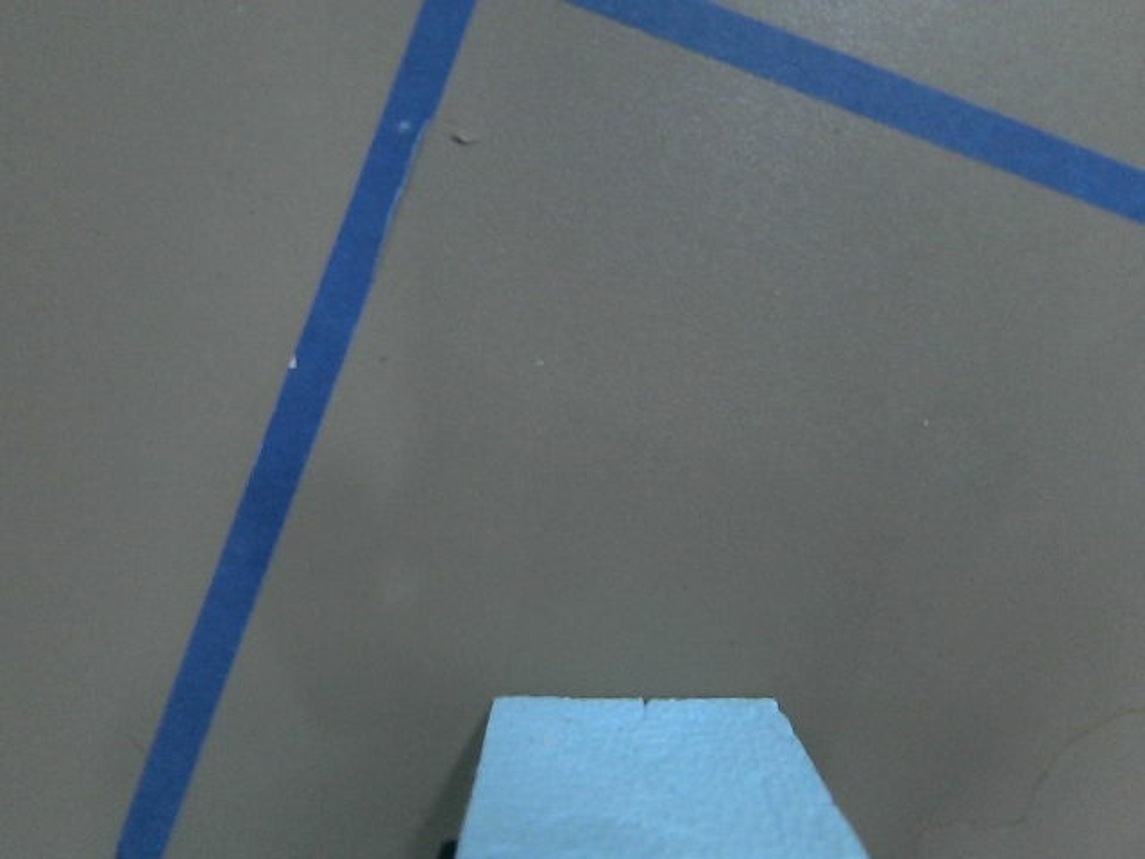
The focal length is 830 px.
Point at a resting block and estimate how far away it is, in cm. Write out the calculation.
Pixel: (582, 777)
Edges: (476, 778), (818, 778)
Size in pixels = 818 - 476 = 342 px
Physical size: about 5.7 cm
Distance = focal length * physical size / size in pixels = 830 * 5.7 / 342 = 13.8 cm
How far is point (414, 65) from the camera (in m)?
0.167
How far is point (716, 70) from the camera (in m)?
0.167
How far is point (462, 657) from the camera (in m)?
0.174
